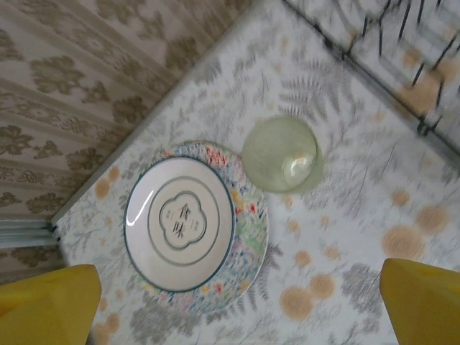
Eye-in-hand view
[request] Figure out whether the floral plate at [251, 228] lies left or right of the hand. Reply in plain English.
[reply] Going by the photo, right.
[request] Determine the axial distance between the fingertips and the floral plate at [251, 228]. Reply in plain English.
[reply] 243 millimeters in the pointing direction.
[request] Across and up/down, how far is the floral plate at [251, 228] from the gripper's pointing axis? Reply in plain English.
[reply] Go 23 millimeters to the right and 165 millimeters down.
